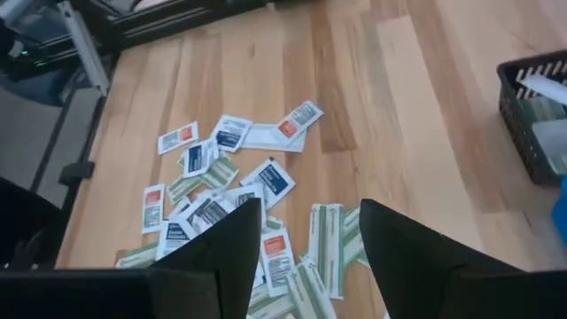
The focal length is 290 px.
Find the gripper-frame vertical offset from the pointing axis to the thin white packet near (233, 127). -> down: 3.8 cm
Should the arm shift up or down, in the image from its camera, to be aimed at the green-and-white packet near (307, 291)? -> down
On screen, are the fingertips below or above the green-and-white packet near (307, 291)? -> above
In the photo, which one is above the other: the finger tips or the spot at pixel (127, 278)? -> the finger tips
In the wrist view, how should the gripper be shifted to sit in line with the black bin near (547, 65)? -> right: 21.8 cm, up: 4.6 cm
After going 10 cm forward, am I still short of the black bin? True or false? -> true
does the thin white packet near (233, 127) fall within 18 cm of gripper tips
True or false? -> false
